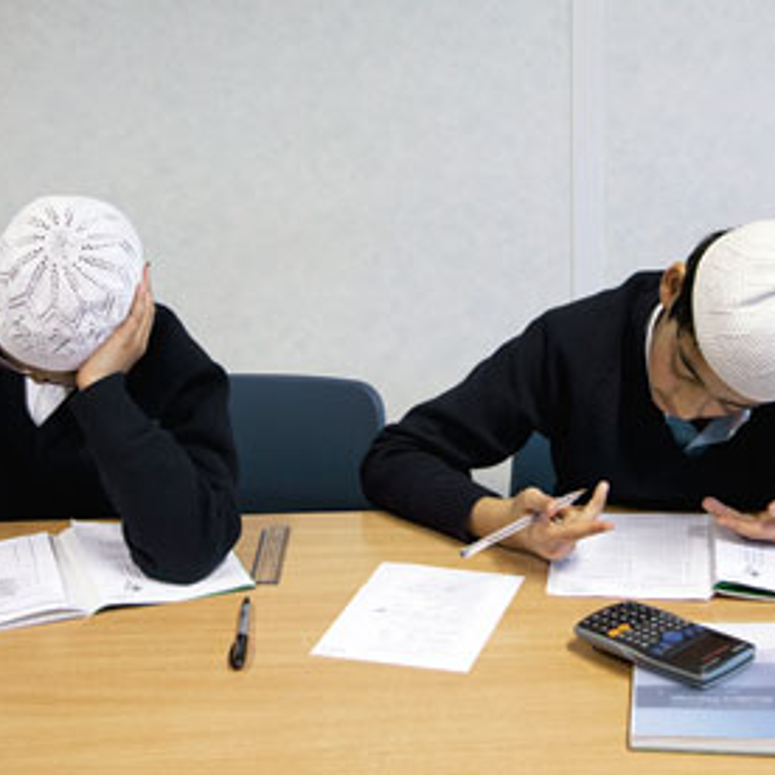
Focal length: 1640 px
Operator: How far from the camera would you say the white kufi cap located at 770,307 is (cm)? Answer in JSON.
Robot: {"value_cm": 164.2}
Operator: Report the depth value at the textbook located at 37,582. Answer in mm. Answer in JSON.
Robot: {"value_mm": 1771}
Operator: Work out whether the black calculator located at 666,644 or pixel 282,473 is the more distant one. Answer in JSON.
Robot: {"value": "pixel 282,473"}
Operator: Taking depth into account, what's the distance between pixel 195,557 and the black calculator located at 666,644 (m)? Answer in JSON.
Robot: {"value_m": 0.520}
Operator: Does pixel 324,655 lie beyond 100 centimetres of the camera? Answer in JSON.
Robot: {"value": true}
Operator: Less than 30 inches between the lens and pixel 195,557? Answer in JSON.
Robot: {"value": false}
